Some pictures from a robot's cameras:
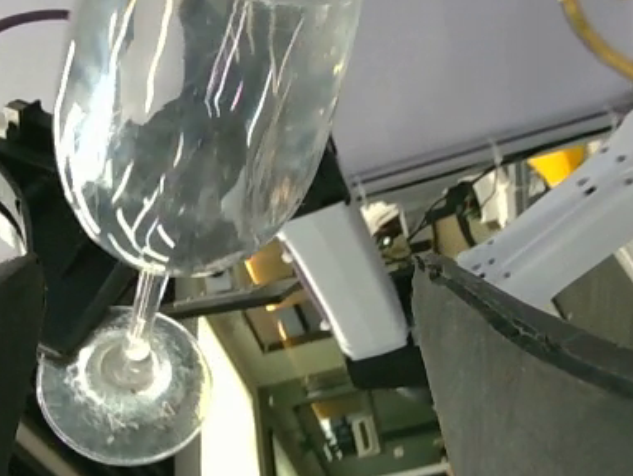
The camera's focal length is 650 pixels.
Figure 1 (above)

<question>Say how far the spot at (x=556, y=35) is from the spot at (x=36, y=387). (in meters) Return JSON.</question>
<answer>{"result_m": 0.701}</answer>
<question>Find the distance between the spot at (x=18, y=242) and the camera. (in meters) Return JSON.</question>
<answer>{"result_m": 0.289}</answer>
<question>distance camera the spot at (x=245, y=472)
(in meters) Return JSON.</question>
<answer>{"result_m": 4.115}</answer>
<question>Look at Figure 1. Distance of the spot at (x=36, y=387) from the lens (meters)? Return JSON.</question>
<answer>{"result_m": 0.229}</answer>
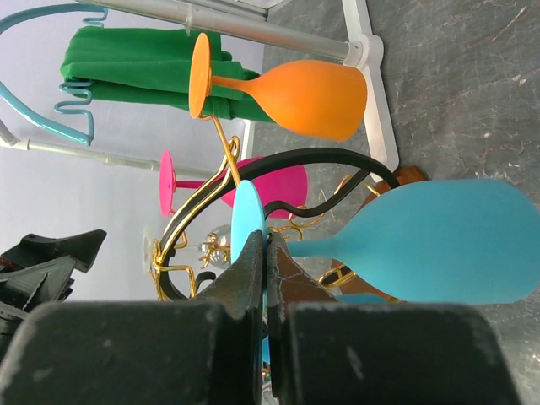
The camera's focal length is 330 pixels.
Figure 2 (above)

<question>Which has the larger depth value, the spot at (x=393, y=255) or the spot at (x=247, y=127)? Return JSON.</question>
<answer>{"result": "spot at (x=247, y=127)"}</answer>
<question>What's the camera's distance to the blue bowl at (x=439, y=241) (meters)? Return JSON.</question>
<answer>{"result_m": 0.140}</answer>
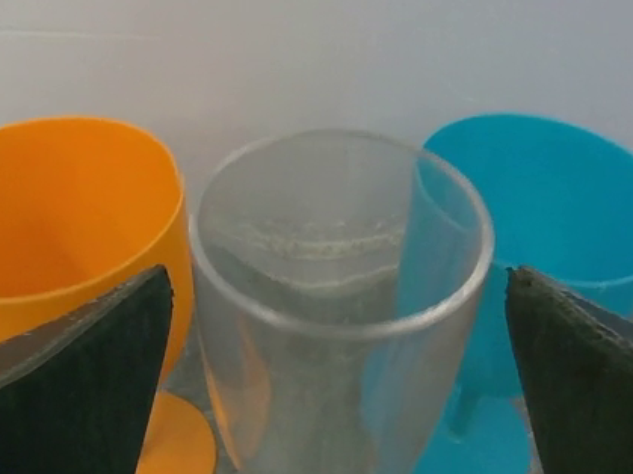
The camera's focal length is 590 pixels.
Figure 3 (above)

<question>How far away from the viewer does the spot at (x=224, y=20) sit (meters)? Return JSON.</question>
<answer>{"result_m": 0.276}</answer>
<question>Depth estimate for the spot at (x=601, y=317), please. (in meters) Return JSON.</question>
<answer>{"result_m": 0.108}</answer>
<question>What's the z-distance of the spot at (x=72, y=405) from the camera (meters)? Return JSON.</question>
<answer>{"result_m": 0.096}</answer>
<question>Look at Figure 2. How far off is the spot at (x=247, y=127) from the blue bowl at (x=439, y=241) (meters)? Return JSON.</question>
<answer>{"result_m": 0.802}</answer>
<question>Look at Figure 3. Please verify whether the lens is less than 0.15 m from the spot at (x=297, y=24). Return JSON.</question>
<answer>{"result": false}</answer>
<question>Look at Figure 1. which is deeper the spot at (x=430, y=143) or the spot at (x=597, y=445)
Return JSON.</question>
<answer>{"result": "spot at (x=430, y=143)"}</answer>
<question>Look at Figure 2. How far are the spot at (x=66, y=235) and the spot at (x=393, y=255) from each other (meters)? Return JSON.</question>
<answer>{"result_m": 0.861}</answer>
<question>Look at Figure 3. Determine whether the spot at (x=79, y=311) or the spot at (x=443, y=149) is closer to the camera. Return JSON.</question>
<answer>{"result": "spot at (x=79, y=311)"}</answer>
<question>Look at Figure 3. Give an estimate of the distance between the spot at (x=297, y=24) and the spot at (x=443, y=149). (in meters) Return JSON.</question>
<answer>{"result_m": 0.114}</answer>
